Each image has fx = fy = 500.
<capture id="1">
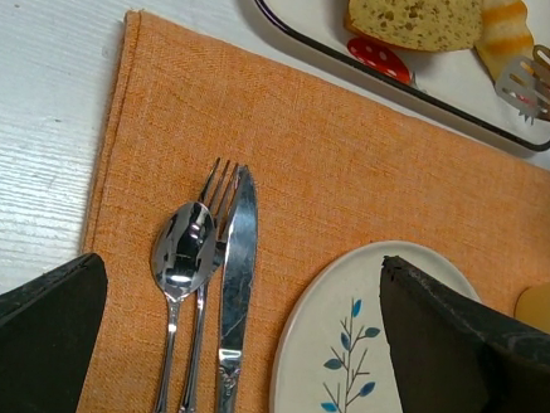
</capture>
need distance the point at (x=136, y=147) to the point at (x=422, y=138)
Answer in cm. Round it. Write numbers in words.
Twenty-three centimetres.

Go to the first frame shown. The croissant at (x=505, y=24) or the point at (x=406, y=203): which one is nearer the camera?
The point at (x=406, y=203).

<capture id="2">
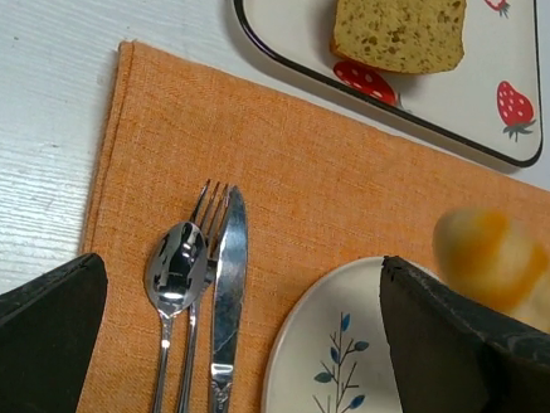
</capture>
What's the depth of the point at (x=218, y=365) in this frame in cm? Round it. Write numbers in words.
Twenty-nine centimetres.

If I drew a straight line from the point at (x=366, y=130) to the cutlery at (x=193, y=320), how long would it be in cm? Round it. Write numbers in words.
Twenty centimetres.

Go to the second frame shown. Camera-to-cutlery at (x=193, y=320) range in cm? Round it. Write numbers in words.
Twenty-nine centimetres.

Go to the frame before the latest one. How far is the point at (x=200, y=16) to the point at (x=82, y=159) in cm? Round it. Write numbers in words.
Thirteen centimetres.

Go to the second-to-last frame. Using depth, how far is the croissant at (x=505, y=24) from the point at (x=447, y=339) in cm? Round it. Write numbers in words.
Forty-three centimetres.

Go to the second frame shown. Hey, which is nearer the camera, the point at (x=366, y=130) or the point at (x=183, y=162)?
The point at (x=183, y=162).

